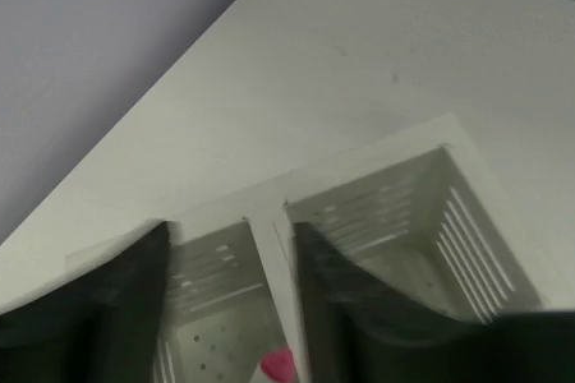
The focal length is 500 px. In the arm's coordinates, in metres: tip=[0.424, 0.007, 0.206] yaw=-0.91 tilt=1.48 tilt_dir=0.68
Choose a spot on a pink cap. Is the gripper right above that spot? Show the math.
Pink cap: pixel (270, 372)
Going straight down, the gripper lands at: (301, 372)
Offset right in the picture ≈ 0.000 m
Offset up in the picture ≈ -0.026 m
Picture right, in the arm's axes = (cos(yaw), sin(yaw)) = (cos(-0.91), sin(-0.91)) = (0.614, -0.790)
Picture up, in the arm's axes = (-sin(yaw), cos(yaw)) = (0.790, 0.614)
Move = offset right × picture right + offset up × picture up = 0.000 × (0.614, -0.790) + (-0.026) × (0.790, 0.614) = (-0.021, -0.016) m
Goal = tip + move = (0.424, 0.007) + (-0.021, -0.016) = (0.403, -0.009) m
Length of the move = √((-0.021)² + (-0.016)²) = 0.026 m
Lined up (within 0.02 m)? 0.026 ≥ 0.02, so no
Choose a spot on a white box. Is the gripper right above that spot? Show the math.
White box: pixel (464, 231)
Going straight down, the gripper lands at: (301, 372)
Offset right in the picture ≈ 0.086 m
Offset up in the picture ≈ 0.033 m
Picture right, in the arm's axes = (cos(yaw), sin(yaw)) = (cos(-0.91), sin(-0.91)) = (0.614, -0.790)
Picture up, in the arm's axes = (-sin(yaw), cos(yaw)) = (0.790, 0.614)
Move = offset right × picture right + offset up × picture up = 0.086 × (0.614, -0.790) + 0.033 × (0.790, 0.614) = (0.079, -0.048) m
Goal = tip + move = (0.424, 0.007) + (0.079, -0.048) = (0.503, -0.041) m
Length of the move = √(0.079² + (-0.048)²) = 0.092 m
Lined up (within 0.02 m)? 0.092 ≥ 0.02, so no
